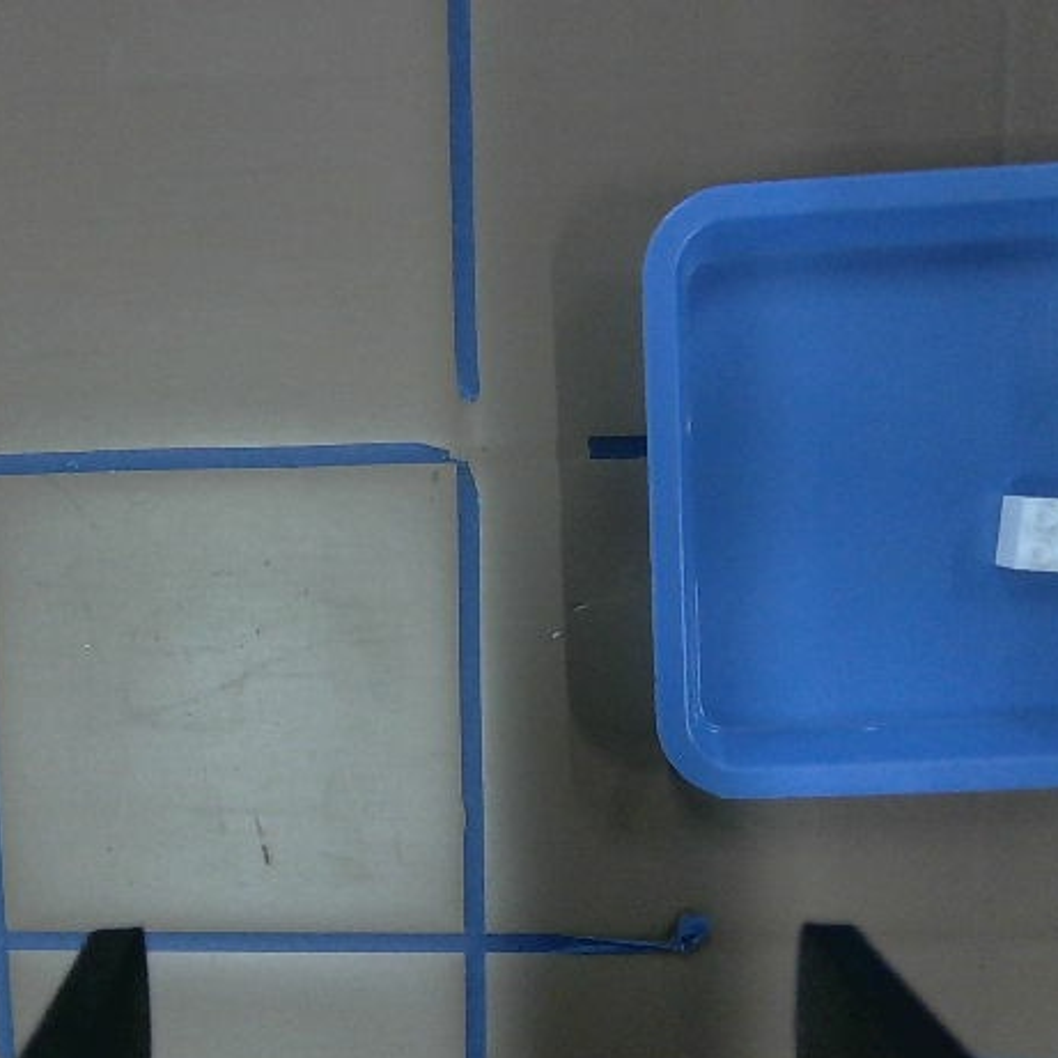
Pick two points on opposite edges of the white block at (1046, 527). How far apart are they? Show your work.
Physical span ≈ 3.1 cm
Edges: (1044, 569), (1049, 498)
Span in the image = sqrt((1049 - 1044)^2 + (569 - 498)^2) = 71 px
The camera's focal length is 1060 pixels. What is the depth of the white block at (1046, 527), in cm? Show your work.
Distance from the camera = focal length * physical span / span in the image = 1060 * 3.1 / 71 = 46.3 cm
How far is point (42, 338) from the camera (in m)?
0.51
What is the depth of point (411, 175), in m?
0.49
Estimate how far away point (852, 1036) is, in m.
0.13
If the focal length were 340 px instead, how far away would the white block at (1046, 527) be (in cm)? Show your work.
Distance from the camera = focal length * physical span / span in the image = 340 * 3.1 / 71 = 14.8 cm
